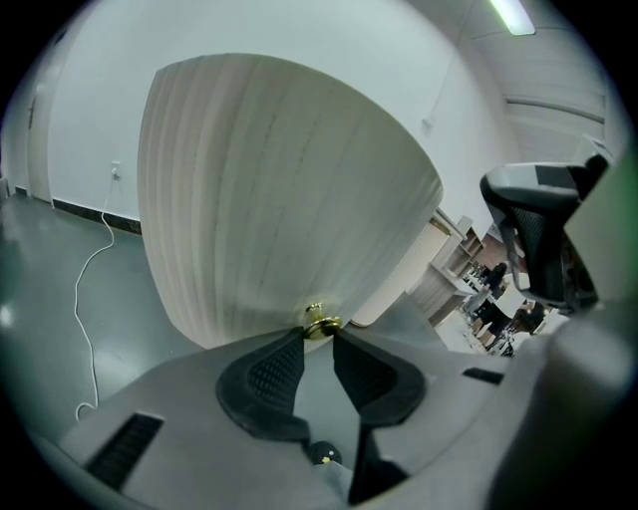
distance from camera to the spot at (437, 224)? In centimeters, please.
That's 57.0 cm.
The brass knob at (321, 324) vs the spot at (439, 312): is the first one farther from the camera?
No.
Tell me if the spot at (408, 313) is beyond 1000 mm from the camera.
Yes.
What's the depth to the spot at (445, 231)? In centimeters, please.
The spot at (445, 231) sits about 58.3 cm away.
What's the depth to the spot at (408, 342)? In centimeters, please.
Around 94.5 cm.
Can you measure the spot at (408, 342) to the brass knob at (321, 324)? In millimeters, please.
They're about 1246 mm apart.
